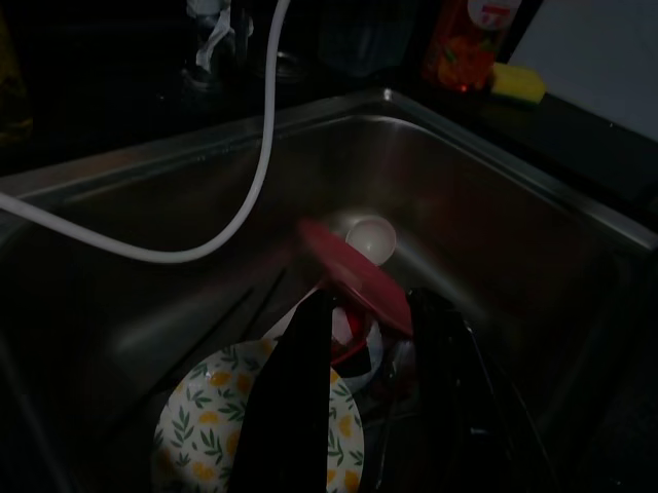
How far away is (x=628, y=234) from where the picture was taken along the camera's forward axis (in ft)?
1.405

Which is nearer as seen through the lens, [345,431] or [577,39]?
[345,431]

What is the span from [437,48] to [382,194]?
0.664ft

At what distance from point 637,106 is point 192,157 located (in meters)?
0.606

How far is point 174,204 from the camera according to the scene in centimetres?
39.8

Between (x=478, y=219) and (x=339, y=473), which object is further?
(x=478, y=219)

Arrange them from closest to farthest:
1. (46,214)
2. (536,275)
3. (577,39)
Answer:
(46,214), (536,275), (577,39)

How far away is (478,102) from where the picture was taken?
56.0cm

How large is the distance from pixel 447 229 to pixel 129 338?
40.5 centimetres

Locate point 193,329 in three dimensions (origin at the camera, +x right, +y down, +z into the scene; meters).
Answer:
(-0.152, 0.093, 0.457)

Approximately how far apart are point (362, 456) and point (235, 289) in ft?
0.786

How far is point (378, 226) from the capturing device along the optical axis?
0.595 m

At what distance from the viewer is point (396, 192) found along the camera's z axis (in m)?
0.583

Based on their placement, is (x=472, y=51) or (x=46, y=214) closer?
(x=46, y=214)

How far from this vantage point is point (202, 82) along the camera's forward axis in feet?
1.366

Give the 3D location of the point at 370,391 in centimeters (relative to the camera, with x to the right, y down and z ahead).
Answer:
(4.2, 15.9, 44.9)

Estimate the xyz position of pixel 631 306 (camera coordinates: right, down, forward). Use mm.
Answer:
(258, 53, 354)

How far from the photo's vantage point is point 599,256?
43.7 cm

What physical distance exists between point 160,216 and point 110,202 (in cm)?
5.1

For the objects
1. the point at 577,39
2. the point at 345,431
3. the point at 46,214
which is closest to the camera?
the point at 46,214

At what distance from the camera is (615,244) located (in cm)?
43.0

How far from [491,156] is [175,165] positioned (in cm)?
36.2

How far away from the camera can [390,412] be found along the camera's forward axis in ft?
1.455
